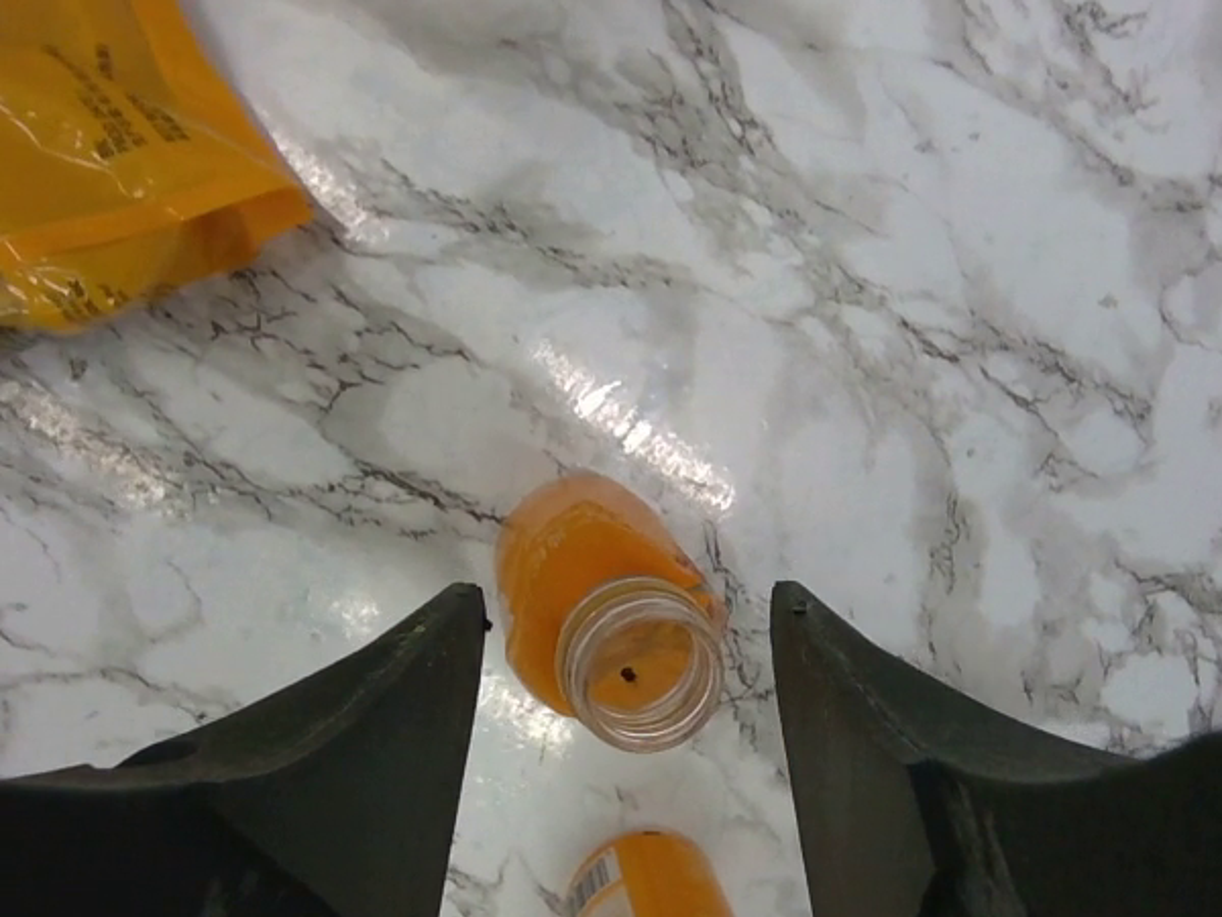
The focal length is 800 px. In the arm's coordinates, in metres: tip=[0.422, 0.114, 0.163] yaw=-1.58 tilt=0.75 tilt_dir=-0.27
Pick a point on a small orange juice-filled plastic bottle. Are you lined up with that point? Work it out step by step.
Small orange juice-filled plastic bottle: pixel (648, 915)
Spot straight below the gripper: (575, 530)
Offset right in the image ~ 0.025 m
Offset up in the image ~ -0.143 m
Image right, in the arm's axes = (cos(yaw), sin(yaw)) = (cos(-1.58), sin(-1.58)) = (-0.009, -1.000)
Image up, in the arm's axes = (-sin(yaw), cos(yaw)) = (1.000, -0.009)
Move = offset right * image right + offset up * image up = 0.025 * (-0.009, -1.000) + (-0.143) * (1.000, -0.009) = (-0.143, -0.024) m
Goal = tip + move = (0.422, 0.114) + (-0.143, -0.024) = (0.279, 0.090) m
Length of the move = sqrt((-0.143)**2 + (-0.024)**2) = 0.145 m
Lined up (within 0.02 m)? 0.145 >= 0.02, so no
